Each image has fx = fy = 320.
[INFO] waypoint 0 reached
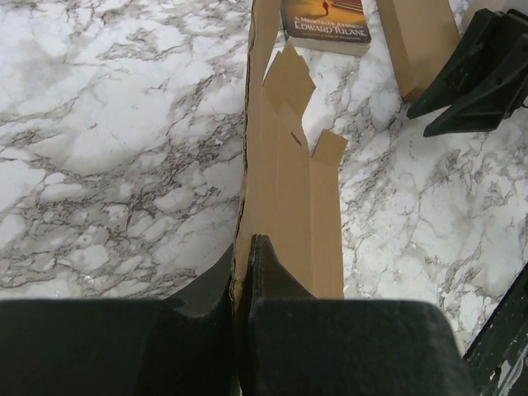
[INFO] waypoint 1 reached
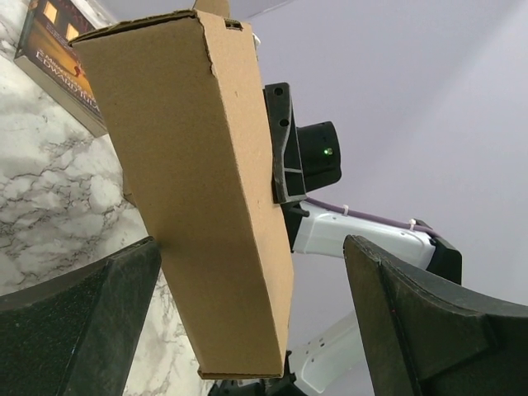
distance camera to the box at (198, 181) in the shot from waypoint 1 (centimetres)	13
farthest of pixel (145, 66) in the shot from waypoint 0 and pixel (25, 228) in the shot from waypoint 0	pixel (145, 66) in the shot from waypoint 0
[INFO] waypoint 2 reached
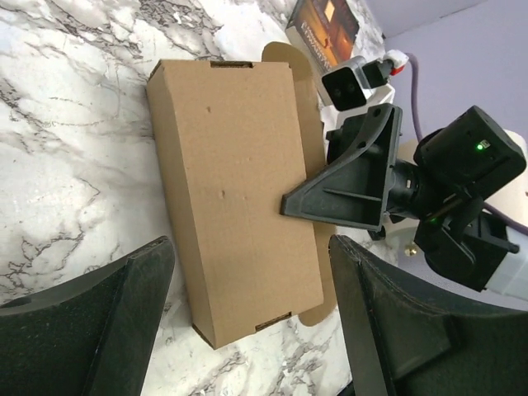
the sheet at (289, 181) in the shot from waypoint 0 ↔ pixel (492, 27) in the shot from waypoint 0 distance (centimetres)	27
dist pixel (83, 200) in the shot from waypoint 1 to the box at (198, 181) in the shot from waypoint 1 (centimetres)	30
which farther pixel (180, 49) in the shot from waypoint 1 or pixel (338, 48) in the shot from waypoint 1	pixel (338, 48) in the shot from waypoint 1
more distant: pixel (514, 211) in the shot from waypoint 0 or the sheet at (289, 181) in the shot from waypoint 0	pixel (514, 211) in the shot from waypoint 0
